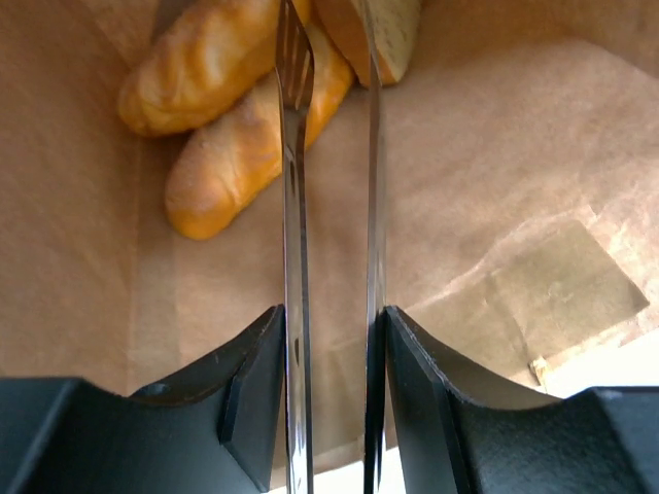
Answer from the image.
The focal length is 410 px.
depth of pixel (444,353) = 0.09 m
lens-to-pixel (138,437) distance = 0.04 m
pixel (208,53)–pixel (239,152) distance = 0.04 m
pixel (443,435) or pixel (239,152) farther away = Pixel (239,152)
closest between pixel (591,461) and pixel (208,53) = Pixel (591,461)
viewer distance to pixel (337,43) = 0.18 m
straight-line distance pixel (337,43) to pixel (138,437) = 0.18 m
